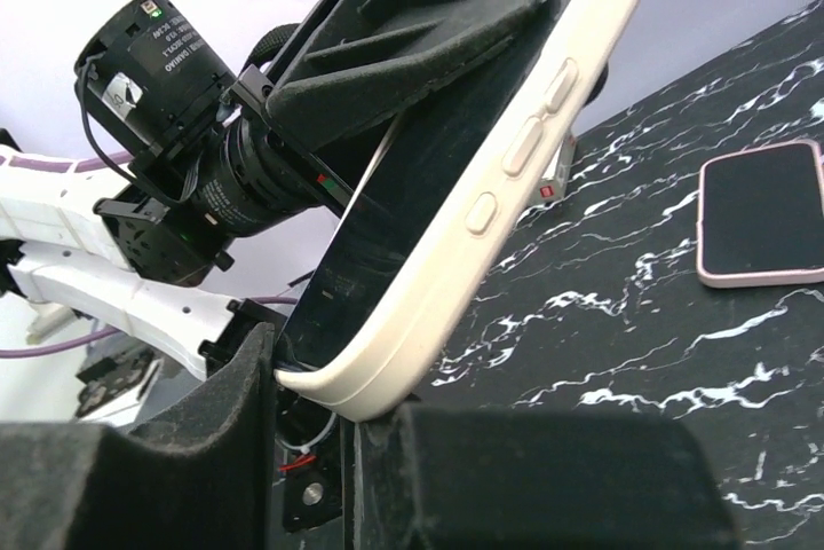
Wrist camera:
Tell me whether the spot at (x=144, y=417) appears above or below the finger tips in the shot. In the shot, the spot at (x=144, y=417) is below the finger tips.
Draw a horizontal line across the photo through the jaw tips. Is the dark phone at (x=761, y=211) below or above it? The dark phone at (x=761, y=211) appears above the jaw tips in the photo.
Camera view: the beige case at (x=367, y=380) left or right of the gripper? That's right.
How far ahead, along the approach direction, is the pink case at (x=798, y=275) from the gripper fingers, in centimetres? Still 12.3 centimetres.
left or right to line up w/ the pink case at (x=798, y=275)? Right, that's it.
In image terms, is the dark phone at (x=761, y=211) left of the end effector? No.
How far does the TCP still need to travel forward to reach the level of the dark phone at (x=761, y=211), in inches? 7.5 inches from the fingertips.
